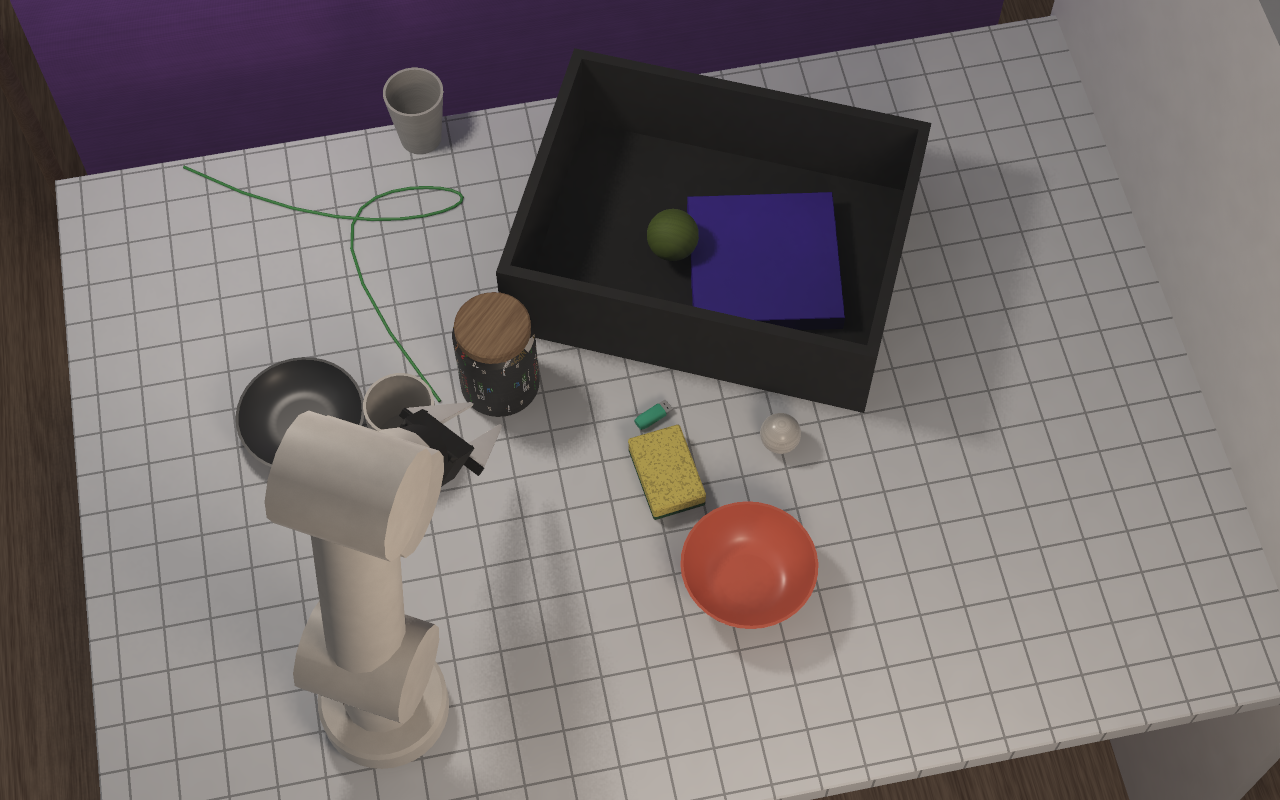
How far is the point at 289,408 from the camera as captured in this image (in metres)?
2.042

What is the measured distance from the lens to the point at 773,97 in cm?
208.9

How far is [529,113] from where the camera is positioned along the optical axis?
2228mm

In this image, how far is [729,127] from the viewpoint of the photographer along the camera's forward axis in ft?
7.068

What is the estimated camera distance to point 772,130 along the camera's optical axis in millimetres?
2138

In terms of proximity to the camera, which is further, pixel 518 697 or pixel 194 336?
pixel 194 336

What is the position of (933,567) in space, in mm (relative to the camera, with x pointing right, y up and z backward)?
(299, -171, -1959)

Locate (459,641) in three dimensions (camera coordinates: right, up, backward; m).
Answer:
(-0.180, -0.241, -1.923)

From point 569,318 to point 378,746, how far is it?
492mm

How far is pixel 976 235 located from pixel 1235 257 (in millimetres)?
326

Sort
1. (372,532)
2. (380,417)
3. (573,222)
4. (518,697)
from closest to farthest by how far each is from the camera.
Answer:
(372,532), (518,697), (380,417), (573,222)

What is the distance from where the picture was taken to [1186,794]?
233.0cm

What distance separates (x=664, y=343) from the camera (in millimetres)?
2024

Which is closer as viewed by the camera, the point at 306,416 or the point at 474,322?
the point at 306,416

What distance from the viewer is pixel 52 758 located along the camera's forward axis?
2.585m

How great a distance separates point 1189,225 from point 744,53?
2.401ft

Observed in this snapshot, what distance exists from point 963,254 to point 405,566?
70.6 centimetres
